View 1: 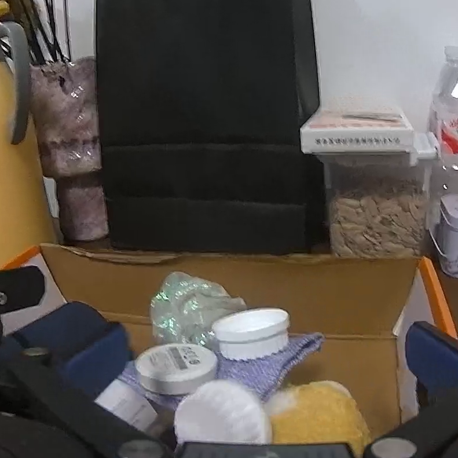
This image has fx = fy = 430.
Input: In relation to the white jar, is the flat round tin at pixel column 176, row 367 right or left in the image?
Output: Left.
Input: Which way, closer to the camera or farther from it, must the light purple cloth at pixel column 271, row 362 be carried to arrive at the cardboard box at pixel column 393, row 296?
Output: Farther.
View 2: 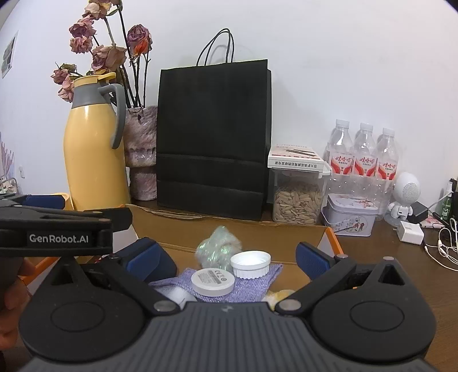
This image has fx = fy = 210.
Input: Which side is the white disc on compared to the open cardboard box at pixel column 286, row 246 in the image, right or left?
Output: Left.
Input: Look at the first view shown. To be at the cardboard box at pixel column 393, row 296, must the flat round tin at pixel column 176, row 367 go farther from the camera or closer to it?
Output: Farther.
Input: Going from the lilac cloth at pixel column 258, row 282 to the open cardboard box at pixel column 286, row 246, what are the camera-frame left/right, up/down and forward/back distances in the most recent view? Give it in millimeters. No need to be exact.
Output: 56 millimeters to the right / 7 millimeters up / 106 millimeters forward.
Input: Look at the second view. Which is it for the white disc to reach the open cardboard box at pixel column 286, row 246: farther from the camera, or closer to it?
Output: Farther.
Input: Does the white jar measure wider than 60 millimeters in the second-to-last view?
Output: No.
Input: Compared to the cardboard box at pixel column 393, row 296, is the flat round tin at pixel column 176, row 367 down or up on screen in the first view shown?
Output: Down.
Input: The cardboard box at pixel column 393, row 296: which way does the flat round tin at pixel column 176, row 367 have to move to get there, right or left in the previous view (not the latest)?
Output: Right.
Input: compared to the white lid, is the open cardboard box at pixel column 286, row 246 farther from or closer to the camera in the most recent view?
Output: Farther.
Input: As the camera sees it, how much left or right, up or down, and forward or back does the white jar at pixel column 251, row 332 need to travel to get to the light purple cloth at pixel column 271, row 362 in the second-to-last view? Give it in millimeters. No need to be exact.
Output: 10 millimeters to the right / 14 millimeters down / 7 millimeters back.
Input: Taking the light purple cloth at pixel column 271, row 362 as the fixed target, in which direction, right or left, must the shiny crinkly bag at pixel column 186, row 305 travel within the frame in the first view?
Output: Right.
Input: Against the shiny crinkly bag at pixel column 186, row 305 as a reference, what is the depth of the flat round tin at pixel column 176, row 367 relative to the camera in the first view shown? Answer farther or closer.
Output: Closer.
